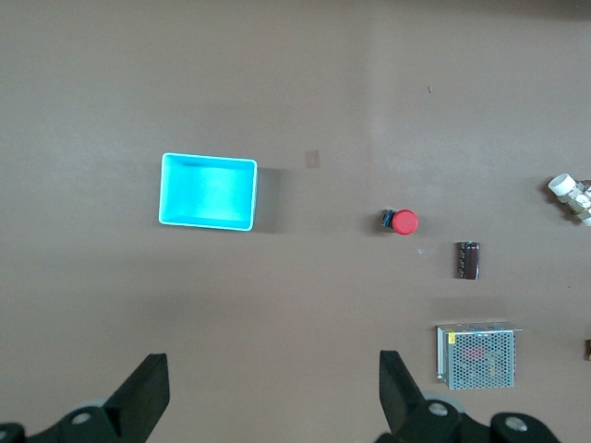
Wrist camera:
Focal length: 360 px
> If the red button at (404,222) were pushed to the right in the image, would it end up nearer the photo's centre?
no
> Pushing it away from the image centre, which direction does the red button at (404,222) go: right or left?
right
